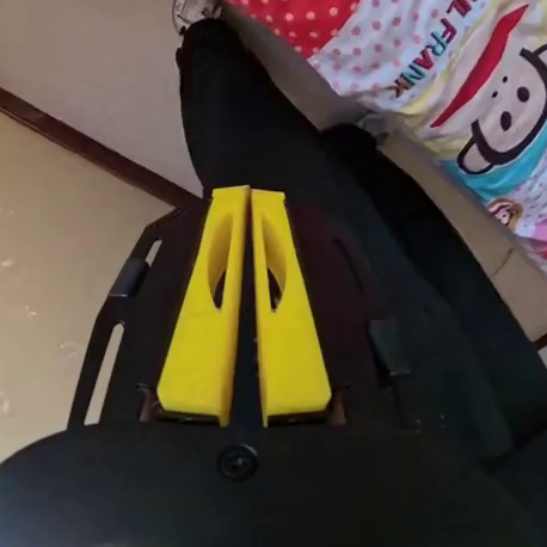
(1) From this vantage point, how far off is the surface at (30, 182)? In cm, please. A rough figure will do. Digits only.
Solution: 66
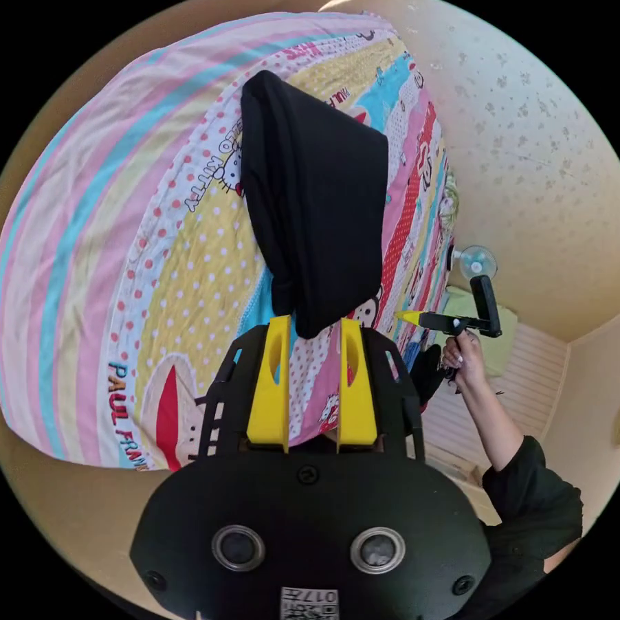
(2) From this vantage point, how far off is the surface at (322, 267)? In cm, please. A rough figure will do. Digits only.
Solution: 22
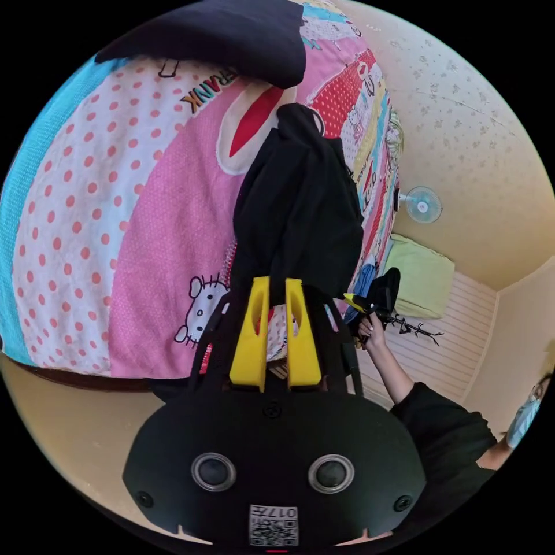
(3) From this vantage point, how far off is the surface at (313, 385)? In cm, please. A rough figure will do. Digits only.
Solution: 6
